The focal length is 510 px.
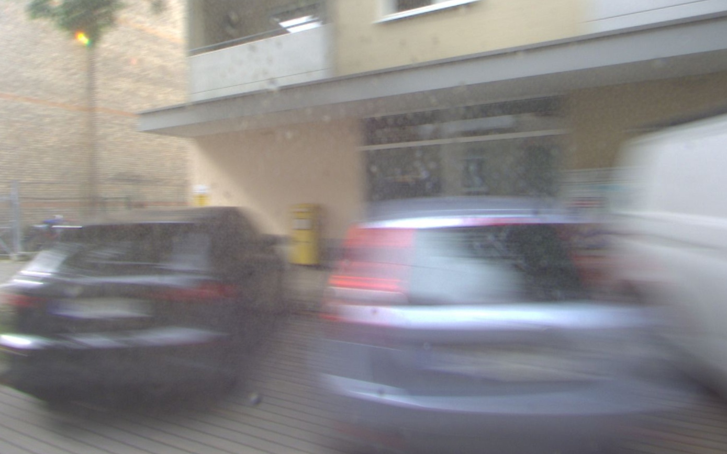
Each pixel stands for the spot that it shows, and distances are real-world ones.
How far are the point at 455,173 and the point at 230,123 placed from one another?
4686mm

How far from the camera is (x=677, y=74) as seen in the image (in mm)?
7500

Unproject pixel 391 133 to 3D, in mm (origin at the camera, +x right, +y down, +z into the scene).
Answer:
(642, -2163, 12281)

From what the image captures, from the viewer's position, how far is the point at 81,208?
742 inches

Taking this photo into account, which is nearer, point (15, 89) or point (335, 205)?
point (335, 205)

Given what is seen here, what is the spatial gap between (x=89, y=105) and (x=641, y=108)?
18.6m

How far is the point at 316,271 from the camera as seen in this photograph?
10.3 m

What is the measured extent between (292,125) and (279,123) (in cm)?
38

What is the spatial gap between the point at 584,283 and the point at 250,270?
2.61 meters

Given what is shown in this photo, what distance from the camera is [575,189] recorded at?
26.7 feet

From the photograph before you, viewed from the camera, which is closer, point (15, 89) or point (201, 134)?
point (201, 134)

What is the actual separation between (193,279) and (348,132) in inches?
287

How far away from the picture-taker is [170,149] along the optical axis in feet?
72.4

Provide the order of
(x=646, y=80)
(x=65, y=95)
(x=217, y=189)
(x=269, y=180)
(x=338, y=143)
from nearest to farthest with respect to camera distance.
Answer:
(x=646, y=80) → (x=338, y=143) → (x=269, y=180) → (x=217, y=189) → (x=65, y=95)

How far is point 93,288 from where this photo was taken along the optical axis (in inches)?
127

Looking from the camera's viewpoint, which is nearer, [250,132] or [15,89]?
[250,132]

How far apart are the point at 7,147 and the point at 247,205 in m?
10.7

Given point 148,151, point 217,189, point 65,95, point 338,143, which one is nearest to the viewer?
point 338,143

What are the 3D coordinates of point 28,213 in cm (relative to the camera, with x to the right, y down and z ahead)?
(-1163, -43, 1712)

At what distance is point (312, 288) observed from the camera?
824 centimetres

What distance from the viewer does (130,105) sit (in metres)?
20.2

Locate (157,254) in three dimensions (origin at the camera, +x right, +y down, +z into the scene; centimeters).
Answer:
(-152, 20, 369)

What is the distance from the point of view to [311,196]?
10.8 meters
